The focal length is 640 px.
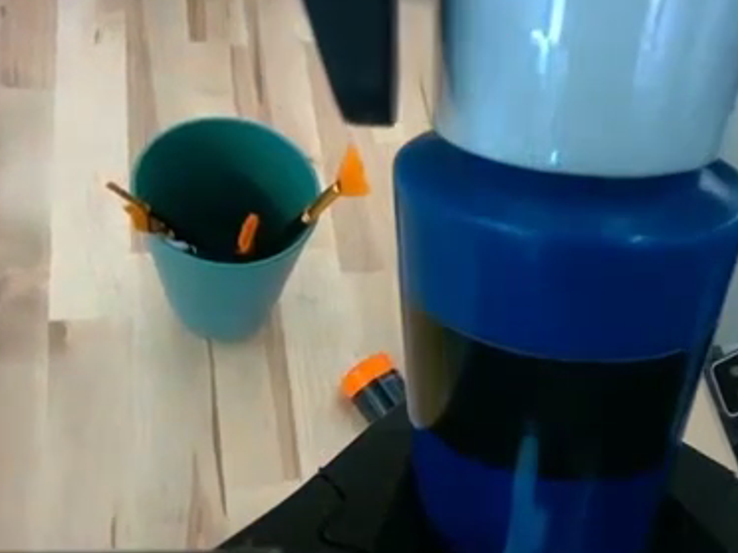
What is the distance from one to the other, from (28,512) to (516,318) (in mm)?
360

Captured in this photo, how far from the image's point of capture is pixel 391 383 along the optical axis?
15.00 inches

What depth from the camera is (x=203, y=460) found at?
0.369 metres

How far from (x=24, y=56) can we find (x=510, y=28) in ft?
1.659

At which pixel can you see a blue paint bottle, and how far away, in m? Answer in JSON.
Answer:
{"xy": [572, 324], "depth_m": 0.051}

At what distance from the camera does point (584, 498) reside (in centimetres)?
6.0

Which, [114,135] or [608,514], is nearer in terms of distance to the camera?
[608,514]

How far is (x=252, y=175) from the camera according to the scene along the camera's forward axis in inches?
13.79

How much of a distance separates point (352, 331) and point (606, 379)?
0.375 metres

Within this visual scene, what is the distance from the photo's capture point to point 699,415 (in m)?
0.454

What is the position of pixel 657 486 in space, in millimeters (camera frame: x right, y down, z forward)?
(31, 23, 65)

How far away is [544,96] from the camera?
0.048m

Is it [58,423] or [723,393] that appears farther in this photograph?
[723,393]

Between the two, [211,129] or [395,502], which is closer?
[395,502]

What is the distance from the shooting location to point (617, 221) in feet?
0.157

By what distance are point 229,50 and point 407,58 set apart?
146 millimetres

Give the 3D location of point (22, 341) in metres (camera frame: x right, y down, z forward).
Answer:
(-0.190, 0.037, 0.380)

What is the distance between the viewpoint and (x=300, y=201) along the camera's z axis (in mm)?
336
